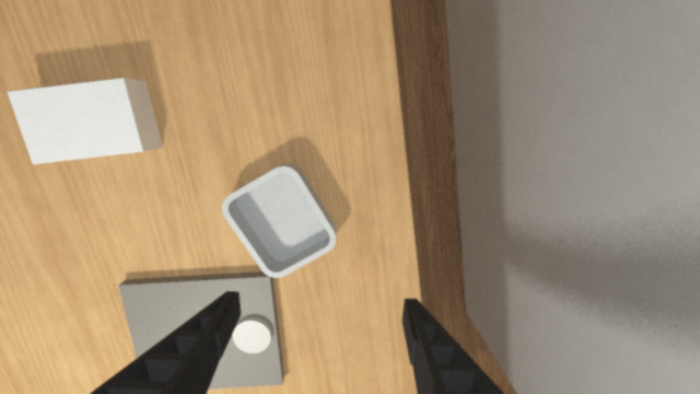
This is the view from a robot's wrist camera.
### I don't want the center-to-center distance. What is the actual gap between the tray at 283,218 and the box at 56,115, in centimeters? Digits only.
11

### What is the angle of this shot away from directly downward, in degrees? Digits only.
14

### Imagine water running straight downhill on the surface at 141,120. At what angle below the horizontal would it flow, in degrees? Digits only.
90

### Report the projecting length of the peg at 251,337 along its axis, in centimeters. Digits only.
1

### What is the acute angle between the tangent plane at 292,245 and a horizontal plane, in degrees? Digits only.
0

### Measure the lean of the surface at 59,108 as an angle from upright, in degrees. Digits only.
90

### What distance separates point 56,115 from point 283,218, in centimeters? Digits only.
29

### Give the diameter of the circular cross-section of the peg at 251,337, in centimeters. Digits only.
5

